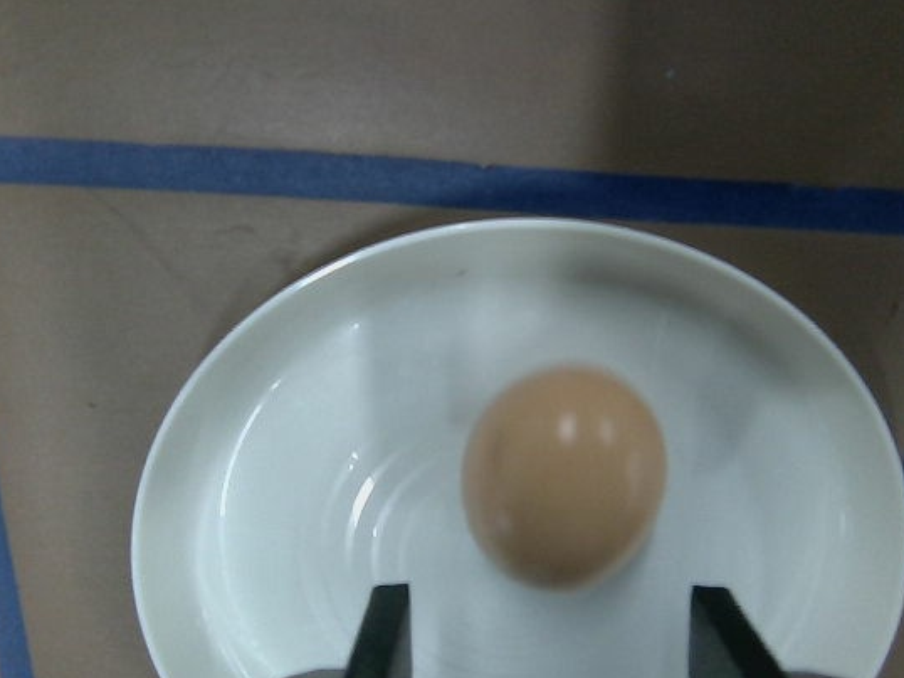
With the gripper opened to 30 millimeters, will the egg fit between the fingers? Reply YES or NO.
NO

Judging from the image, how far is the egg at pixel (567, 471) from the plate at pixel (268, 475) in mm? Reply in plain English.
Straight line: 73 millimeters.

